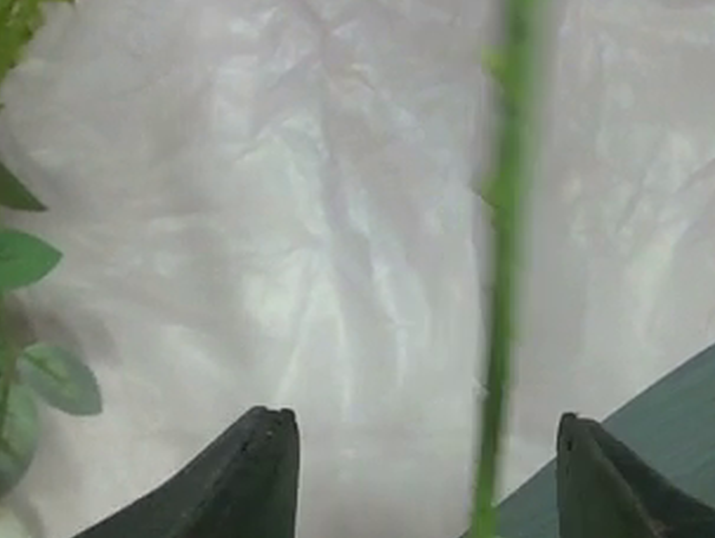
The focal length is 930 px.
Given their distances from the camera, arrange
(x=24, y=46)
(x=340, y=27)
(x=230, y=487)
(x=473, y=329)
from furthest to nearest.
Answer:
(x=473, y=329), (x=340, y=27), (x=24, y=46), (x=230, y=487)

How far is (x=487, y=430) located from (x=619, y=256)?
8.5 centimetres

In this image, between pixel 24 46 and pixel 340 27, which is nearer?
pixel 24 46

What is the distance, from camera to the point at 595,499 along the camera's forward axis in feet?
0.355

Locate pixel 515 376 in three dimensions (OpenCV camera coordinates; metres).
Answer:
(0.063, 0.042, 0.361)

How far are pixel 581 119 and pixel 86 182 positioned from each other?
17.5 cm

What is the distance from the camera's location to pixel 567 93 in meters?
0.336

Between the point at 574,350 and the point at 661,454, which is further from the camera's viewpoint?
the point at 661,454

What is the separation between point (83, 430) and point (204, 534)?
0.251 meters

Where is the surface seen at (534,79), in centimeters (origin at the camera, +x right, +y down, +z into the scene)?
(6.5, -6.9, 33.6)

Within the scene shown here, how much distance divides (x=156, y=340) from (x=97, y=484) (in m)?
0.056

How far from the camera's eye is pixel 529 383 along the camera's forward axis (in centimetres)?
36.2

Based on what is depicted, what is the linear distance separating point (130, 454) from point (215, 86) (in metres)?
0.133

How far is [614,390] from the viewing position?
1.191ft

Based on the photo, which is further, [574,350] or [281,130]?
[574,350]

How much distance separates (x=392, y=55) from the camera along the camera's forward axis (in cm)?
33.3

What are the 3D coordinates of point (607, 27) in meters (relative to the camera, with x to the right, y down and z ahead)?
(0.090, -0.087, 0.330)

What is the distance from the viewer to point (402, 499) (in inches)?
14.24

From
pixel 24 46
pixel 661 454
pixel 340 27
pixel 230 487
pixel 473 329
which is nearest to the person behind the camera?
pixel 230 487

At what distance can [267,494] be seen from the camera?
121mm

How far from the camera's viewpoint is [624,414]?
1.247 ft

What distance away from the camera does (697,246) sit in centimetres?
34.3

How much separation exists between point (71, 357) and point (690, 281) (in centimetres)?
22.4
